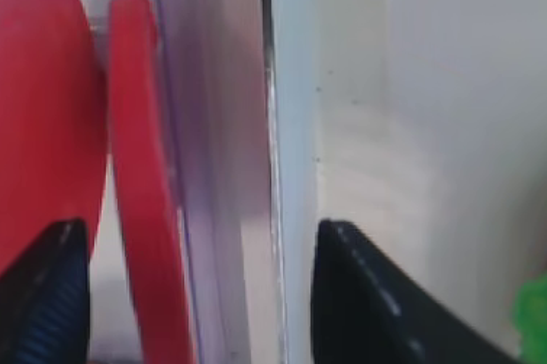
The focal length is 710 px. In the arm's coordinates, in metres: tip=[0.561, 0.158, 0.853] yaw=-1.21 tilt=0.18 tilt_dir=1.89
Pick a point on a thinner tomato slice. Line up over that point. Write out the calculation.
Thinner tomato slice: at (150, 247)
Spot straight below the gripper: (200, 249)
Error right in the image ≈ -0.008 m
Error up in the image ≈ 0.002 m
Image right, in the arm's axes = (cos(yaw), sin(yaw)) = (cos(-1.21), sin(-1.21)) = (0.353, -0.936)
Image up, in the arm's axes = (-sin(yaw), cos(yaw)) = (0.936, 0.353)
Move = error right * image right + error up * image up = -0.008 * (0.353, -0.936) + 0.002 * (0.936, 0.353) = (-0.001, 0.008) m
Goal = tip + move = (0.561, 0.158) + (-0.001, 0.008) = (0.560, 0.166) m
Length of the move = sqrt((-0.001)^2 + 0.008^2) = 0.008 m
Lined up before moving (within 0.02 m)? 0.008 < 0.02, so yes
